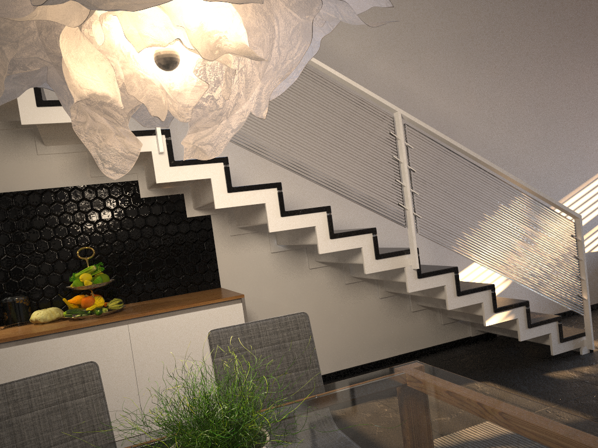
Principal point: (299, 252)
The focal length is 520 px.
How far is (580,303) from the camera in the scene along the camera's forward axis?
12.6ft

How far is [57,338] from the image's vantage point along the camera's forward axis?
111 inches

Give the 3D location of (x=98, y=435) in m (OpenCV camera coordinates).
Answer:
(-0.66, 0.61, 1.72)

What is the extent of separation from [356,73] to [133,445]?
348cm

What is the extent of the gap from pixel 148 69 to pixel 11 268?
2.56 meters

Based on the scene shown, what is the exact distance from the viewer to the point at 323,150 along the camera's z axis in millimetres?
3034

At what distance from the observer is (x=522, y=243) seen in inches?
143

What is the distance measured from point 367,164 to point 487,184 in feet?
3.04

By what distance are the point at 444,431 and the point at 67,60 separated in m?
1.23

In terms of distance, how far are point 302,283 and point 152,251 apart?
1159 mm

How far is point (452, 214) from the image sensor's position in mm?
3389

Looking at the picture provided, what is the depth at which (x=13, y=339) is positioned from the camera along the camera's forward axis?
2732mm

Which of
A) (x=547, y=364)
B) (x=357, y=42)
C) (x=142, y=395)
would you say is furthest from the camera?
(x=357, y=42)

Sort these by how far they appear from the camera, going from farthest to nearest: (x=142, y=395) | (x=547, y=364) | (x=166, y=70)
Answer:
(x=547, y=364)
(x=142, y=395)
(x=166, y=70)

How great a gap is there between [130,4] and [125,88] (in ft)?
1.62

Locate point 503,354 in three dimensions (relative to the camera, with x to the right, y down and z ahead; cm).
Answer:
(165, 83, 417)

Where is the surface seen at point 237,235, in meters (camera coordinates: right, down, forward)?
(-0.46, -0.13, 3.82)

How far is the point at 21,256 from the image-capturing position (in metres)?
3.27

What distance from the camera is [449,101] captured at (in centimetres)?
453

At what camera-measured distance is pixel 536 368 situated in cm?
375

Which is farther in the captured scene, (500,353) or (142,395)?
(500,353)

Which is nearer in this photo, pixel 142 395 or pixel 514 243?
pixel 142 395

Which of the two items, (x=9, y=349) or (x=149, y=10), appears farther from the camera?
(x=9, y=349)
